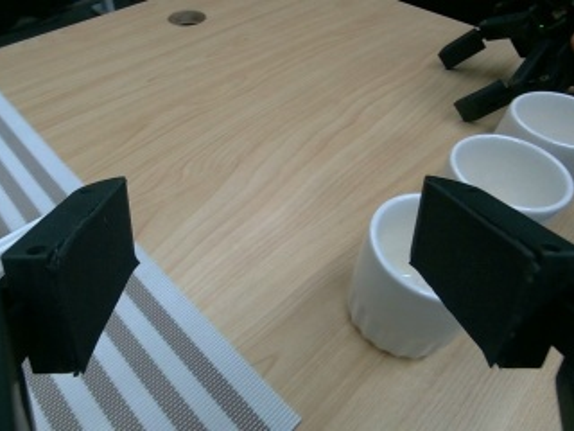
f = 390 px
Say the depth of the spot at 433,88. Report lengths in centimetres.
40.7 centimetres

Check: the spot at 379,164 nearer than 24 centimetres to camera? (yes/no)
no

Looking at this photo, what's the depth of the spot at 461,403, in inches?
8.2 inches

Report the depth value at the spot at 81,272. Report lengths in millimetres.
74 millimetres

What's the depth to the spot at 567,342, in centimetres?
7.4 centimetres

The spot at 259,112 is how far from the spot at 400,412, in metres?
0.268 metres

